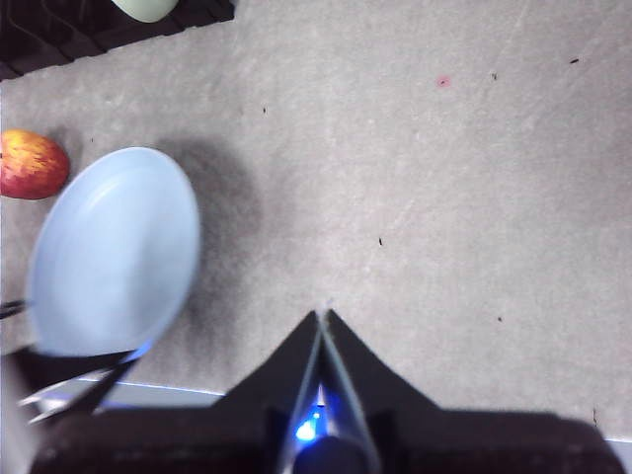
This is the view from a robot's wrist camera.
I'm aiming for the apple near column 33, row 162: left or right from here?
Left.

In this picture, how far from the camera is the apple near column 33, row 162? I need it in centimeters. Roughly is fine.
45 centimeters.

